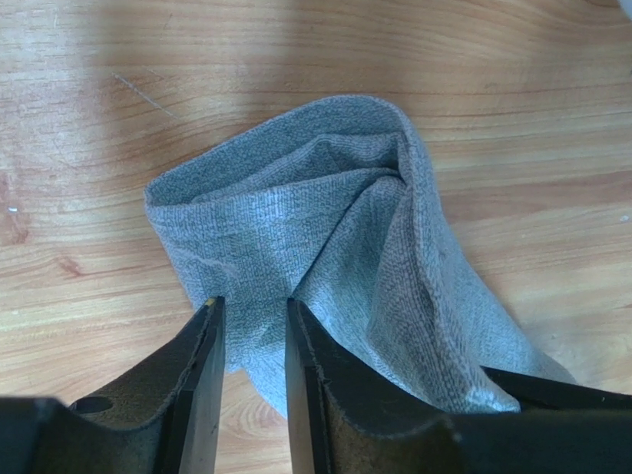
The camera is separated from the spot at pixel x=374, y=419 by 0.069 metres.
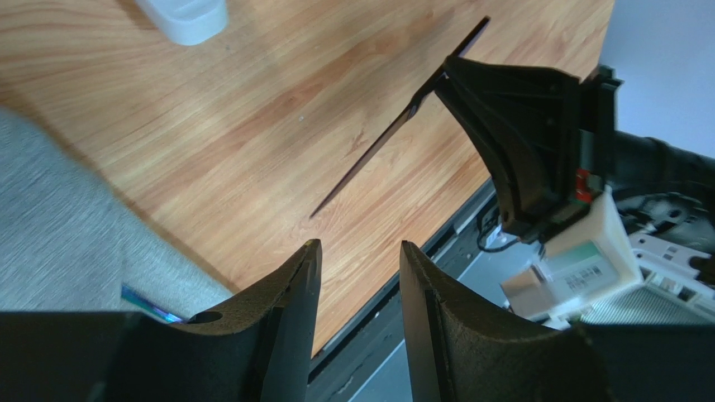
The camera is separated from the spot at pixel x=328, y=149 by 0.268 metres.
